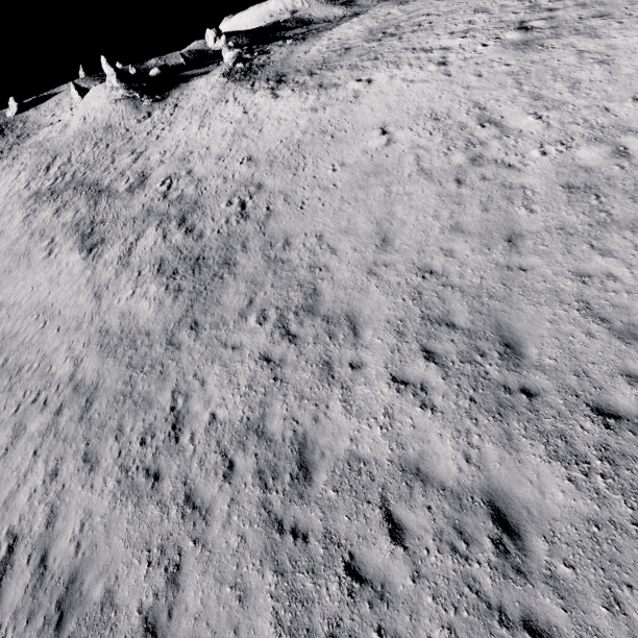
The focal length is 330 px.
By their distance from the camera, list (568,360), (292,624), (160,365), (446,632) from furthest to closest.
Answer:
(160,365), (568,360), (292,624), (446,632)

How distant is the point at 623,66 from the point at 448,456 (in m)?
18.4

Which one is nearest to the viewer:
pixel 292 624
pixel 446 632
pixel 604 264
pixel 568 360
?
pixel 446 632

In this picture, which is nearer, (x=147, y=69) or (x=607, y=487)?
(x=607, y=487)

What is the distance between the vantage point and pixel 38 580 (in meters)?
7.74

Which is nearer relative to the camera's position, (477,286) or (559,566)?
(559,566)

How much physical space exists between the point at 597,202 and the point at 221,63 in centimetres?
7104

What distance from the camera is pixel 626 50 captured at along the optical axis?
14541mm

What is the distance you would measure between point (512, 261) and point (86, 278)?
18851 millimetres

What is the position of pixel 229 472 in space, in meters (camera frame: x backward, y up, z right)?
(-8.16, -3.74, -2.17)

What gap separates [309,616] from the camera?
5.89m

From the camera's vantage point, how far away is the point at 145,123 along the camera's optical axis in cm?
3411

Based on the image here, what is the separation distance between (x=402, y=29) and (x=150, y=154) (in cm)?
2300

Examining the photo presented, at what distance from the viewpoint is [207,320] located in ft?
40.0

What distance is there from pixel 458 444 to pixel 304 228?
10.2 meters

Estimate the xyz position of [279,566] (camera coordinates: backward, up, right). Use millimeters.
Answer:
(-6537, -4825, -760)

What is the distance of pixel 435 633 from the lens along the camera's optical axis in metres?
5.29

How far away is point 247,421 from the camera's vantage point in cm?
902

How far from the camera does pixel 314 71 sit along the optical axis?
2793cm

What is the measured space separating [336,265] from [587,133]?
10763 millimetres

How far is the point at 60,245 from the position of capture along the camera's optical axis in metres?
20.4

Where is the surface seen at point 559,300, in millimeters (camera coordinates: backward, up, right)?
(-8742, 480, 6344)

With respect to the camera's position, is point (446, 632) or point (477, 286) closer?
point (446, 632)
